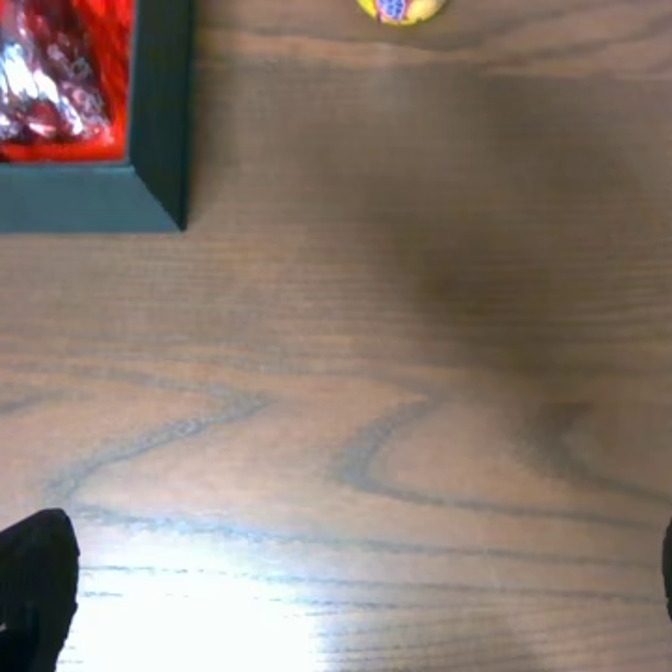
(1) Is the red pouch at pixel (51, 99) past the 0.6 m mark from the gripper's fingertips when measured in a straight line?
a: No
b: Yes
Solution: a: No
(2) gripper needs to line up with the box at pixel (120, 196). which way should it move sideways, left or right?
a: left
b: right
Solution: a: left
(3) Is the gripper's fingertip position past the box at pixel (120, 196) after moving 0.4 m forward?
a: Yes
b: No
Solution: a: Yes
